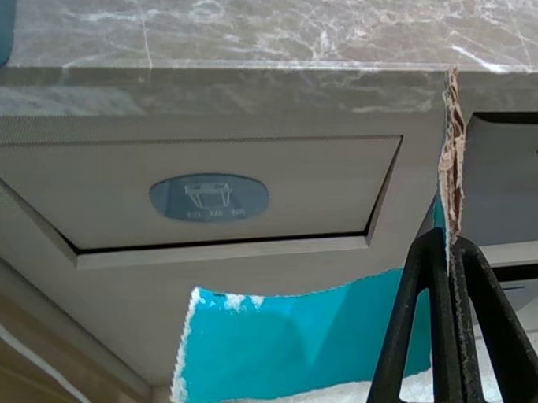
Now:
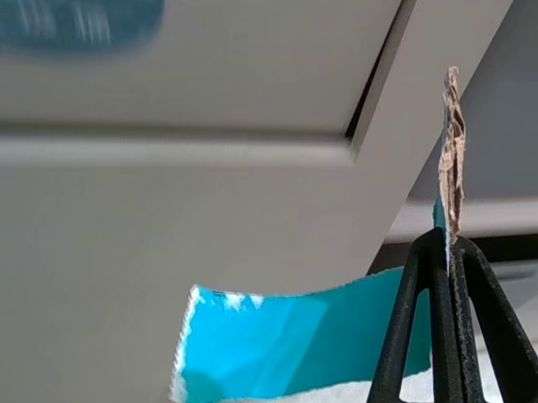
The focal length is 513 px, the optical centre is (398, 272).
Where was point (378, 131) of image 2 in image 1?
[380, 234]
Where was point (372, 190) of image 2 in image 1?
[384, 256]
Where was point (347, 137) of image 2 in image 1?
[364, 234]
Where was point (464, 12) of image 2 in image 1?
[413, 193]
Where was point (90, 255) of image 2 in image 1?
[230, 289]
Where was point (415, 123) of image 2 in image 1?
[401, 229]
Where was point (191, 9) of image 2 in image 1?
[282, 203]
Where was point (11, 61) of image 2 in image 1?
[206, 224]
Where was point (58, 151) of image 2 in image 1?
[220, 251]
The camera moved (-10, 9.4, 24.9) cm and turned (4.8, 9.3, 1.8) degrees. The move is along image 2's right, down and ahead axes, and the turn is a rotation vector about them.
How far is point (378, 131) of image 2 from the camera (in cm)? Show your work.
In image 1: (380, 234)
Lens distortion: small
With the camera's turn undone = (380, 234) rotated by (-4.8, -9.3, -1.8) degrees = (295, 279)
Parallax in y = 279 - 131 = 148 px
Pixels from centre = 279 - 272 = 7 px
Depth = (focal length * move down - pixels from centre * move ahead) / parallax = (513 * 9.4 - 7 * 24.9) / 148 = (4822.2 - 174.3) / 148 = 4647.9 / 148 = 31.4 cm
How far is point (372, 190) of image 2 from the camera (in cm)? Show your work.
In image 1: (384, 256)
Lens distortion: small
With the camera's turn undone = (384, 256) rotated by (-4.8, -9.3, -1.8) degrees = (300, 301)
Parallax in y = 301 - 190 = 111 px
Pixels from centre = 301 - 272 = 29 px
Depth = (focal length * move down - pixels from centre * move ahead) / parallax = (513 * 9.4 - 29 * 24.9) / 111 = (4822.2 - 722.1) / 111 = 4100.1 / 111 = 36.9 cm
